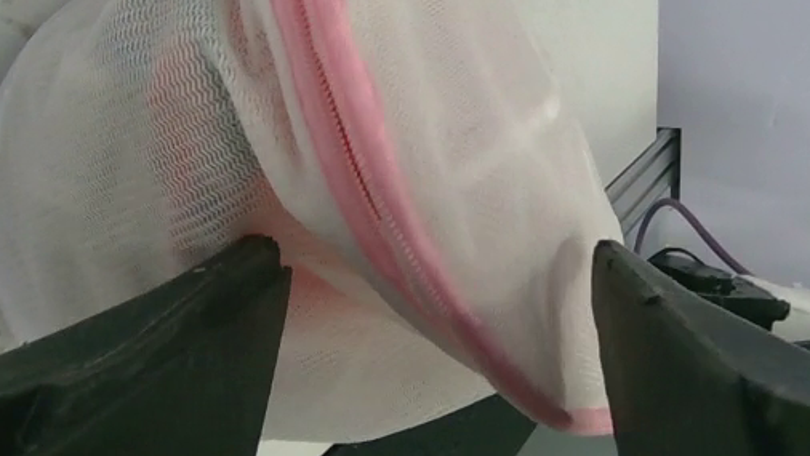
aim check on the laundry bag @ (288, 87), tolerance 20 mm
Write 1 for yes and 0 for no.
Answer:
0
